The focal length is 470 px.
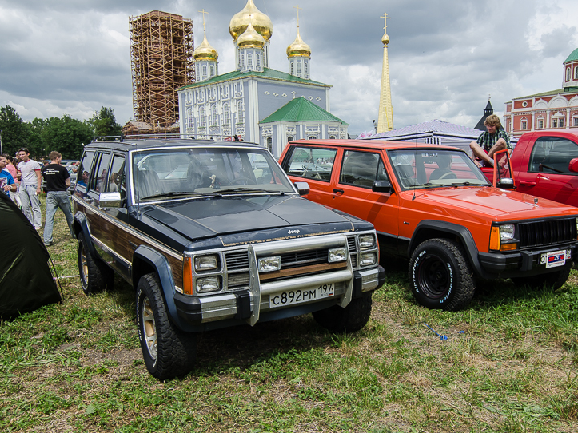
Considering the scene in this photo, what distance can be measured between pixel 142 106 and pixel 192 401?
74615 millimetres

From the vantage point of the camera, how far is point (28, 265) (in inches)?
224

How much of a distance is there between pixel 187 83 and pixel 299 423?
75535 millimetres

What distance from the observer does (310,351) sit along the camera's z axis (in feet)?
14.1

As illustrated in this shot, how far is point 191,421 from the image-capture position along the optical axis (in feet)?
11.0

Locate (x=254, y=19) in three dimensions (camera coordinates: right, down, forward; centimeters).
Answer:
(-405, -2380, 5813)

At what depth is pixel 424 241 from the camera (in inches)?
209

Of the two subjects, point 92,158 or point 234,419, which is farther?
point 92,158

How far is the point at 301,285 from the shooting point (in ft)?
12.2

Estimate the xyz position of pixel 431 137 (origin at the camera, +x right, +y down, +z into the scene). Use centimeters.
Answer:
(657, -363, 2143)

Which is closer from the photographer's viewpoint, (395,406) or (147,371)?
(395,406)

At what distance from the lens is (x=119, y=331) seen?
16.8 feet

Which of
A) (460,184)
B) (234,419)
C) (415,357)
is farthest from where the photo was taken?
(460,184)

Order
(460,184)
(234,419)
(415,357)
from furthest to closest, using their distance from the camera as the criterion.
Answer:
(460,184), (415,357), (234,419)

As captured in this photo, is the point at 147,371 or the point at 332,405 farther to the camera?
the point at 147,371

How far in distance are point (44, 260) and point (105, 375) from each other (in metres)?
2.33

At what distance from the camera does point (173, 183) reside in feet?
15.6

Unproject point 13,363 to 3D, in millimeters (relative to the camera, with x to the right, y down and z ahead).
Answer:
(-2430, 1313, 4438)

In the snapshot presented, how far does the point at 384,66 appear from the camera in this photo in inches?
2153

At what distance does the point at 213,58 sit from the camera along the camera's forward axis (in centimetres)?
6710

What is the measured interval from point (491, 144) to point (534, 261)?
3.76m

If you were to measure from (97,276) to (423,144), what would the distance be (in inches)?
182

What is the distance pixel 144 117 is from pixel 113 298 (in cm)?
7075
